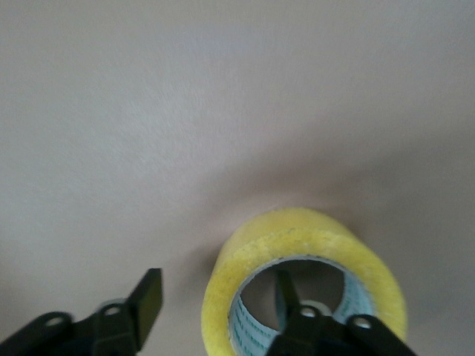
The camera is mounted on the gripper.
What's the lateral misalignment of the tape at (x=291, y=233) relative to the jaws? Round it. Right by 4 cm.
